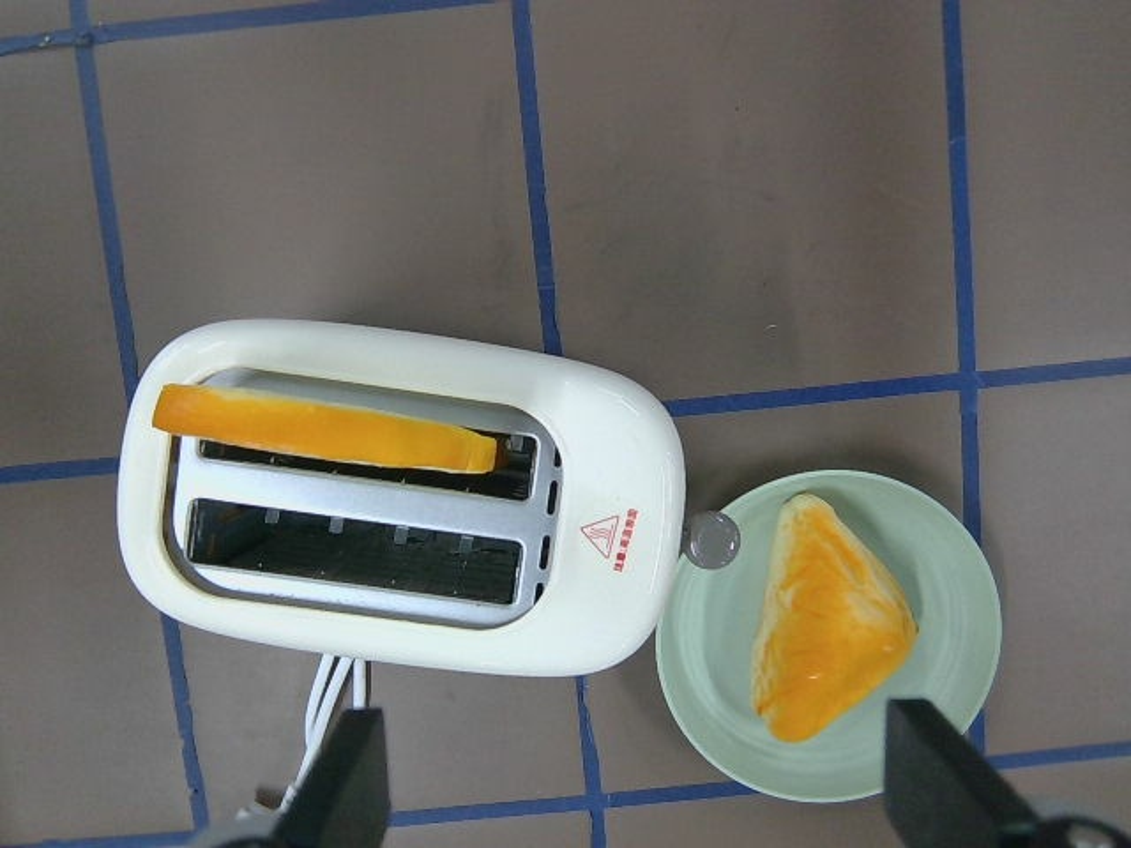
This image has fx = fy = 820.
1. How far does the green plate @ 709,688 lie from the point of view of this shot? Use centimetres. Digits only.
49.2
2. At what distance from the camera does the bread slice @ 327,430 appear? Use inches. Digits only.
9.4
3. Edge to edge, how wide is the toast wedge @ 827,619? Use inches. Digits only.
3.3
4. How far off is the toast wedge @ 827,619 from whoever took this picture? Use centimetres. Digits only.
44.3
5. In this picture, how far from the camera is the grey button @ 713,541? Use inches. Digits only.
13.4
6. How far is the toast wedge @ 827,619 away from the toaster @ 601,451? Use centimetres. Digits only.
20.3
